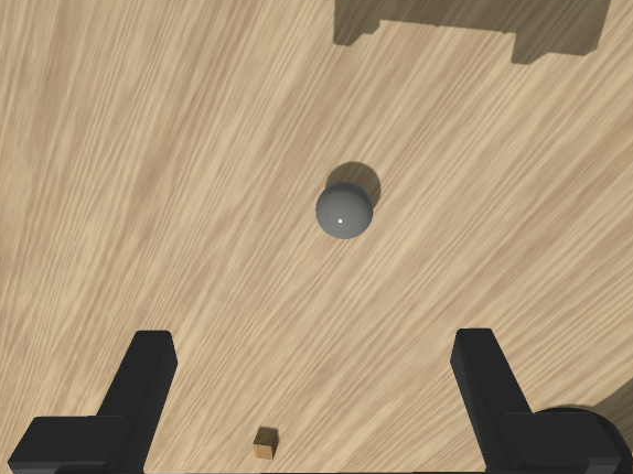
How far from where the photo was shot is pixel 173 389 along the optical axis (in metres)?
0.437

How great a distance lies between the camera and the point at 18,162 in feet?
1.192

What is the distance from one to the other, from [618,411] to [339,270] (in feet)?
0.806

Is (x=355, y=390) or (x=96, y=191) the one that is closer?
(x=96, y=191)

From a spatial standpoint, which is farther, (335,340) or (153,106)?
(335,340)

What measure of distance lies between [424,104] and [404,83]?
1.9 cm

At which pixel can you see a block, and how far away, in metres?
(265, 444), 0.418 metres

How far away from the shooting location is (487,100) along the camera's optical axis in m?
0.275

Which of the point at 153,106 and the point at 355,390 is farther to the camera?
the point at 355,390

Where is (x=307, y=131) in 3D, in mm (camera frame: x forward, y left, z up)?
(305, 6, 73)

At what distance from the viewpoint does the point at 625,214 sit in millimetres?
287

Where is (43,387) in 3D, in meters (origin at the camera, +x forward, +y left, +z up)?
(0.476, 0.295, -0.163)

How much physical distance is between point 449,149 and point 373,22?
0.094 m

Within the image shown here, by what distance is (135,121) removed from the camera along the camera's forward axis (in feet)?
1.075

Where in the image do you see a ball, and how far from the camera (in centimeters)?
[344,209], 28.3 centimeters

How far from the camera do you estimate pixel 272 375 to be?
15.90 inches

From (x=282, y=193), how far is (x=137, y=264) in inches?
6.00

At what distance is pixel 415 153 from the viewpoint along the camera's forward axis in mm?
297

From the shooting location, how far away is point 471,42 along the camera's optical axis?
264mm
